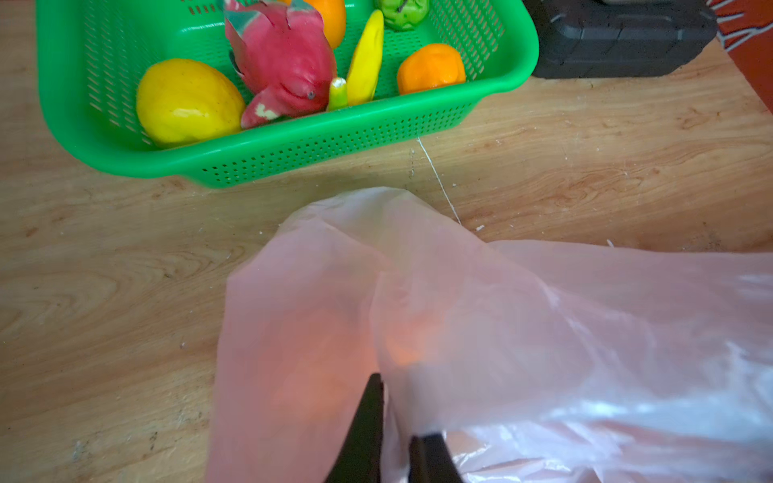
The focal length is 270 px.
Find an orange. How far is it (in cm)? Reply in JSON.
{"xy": [433, 69], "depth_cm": 25.7}
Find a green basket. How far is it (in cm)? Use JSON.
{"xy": [100, 39], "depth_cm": 21.6}
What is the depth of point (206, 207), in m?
0.259
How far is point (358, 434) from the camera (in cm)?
6.7
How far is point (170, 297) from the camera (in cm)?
23.2
